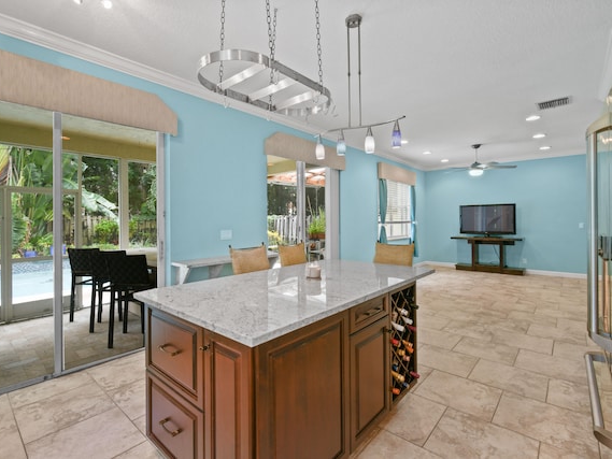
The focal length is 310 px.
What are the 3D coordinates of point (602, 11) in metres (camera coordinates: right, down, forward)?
(2.04, -1.51, 2.20)

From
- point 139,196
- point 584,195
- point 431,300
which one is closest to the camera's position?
point 139,196

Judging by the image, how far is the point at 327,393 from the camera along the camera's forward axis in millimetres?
1404

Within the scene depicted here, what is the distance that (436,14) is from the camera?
7.26ft

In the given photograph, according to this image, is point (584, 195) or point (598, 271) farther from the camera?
point (584, 195)

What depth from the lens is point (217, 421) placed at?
1.20 m

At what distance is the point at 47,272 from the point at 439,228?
8.38 meters

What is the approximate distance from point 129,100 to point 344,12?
195 cm

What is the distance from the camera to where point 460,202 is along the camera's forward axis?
8.20 m

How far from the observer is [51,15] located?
2079 millimetres

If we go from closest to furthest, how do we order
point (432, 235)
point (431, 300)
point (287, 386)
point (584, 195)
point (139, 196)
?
point (287, 386)
point (139, 196)
point (431, 300)
point (584, 195)
point (432, 235)

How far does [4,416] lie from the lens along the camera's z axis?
1920mm

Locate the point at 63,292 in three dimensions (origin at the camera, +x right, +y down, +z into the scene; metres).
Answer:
(-2.10, 0.55, 2.56)

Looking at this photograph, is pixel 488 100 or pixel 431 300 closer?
pixel 488 100

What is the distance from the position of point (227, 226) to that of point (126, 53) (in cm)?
187

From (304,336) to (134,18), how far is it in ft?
8.09

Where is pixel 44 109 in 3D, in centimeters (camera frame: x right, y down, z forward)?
(-198, -91, 223)

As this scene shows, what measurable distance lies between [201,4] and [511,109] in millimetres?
4016

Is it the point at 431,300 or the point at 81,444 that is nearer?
the point at 81,444

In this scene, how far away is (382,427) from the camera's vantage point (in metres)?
1.94

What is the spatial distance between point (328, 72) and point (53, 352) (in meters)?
3.59

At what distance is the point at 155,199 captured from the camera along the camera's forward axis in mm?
3116

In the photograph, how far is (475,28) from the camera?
239 centimetres
